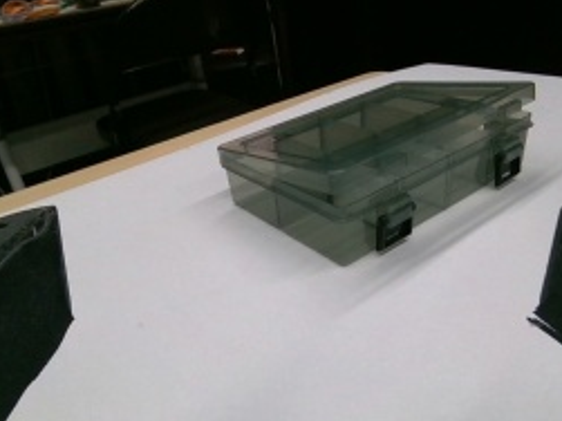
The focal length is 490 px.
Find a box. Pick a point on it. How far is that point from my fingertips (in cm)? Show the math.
Where the fingertips would meet: at (311, 256), depth ~ 11.4 cm
Box: at (354, 171), depth ~ 26.7 cm
Forward = object depth - fingertip depth = 26.7 - 11.4 = 15.3 cm
Right of the fingertips ~ 3.7 cm
Down from the fingertips ~ -3.6 cm
Total distance = sqrt(forward**2 + right**2 + down**2) = sqrt(15.3**2 + 3.7**2 + (-3.6)**2) = 16.1 cm
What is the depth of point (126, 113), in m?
1.41
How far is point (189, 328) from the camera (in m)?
0.26
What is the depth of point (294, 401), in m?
0.21
